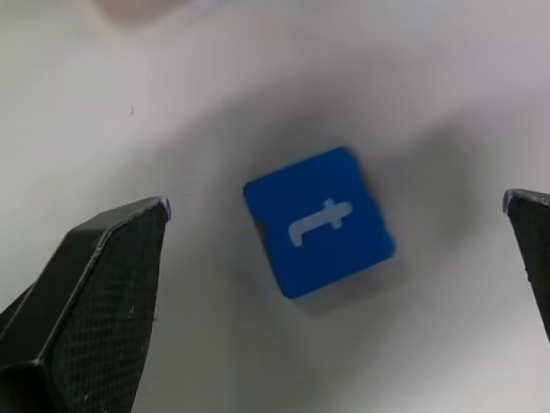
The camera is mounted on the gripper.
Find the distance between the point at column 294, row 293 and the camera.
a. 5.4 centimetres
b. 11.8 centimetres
b

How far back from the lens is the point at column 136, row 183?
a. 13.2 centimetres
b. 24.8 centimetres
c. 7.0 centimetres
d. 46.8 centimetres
a

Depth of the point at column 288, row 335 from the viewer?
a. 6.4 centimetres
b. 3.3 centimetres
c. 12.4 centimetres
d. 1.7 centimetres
c

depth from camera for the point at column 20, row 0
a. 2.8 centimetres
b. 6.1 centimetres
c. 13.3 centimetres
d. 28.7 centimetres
c

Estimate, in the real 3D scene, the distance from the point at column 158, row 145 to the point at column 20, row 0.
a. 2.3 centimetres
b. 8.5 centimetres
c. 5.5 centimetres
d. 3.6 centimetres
c

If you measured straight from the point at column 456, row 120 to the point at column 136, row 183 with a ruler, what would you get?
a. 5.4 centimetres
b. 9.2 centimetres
b

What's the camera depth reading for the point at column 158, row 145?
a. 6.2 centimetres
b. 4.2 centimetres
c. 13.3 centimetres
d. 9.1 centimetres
c

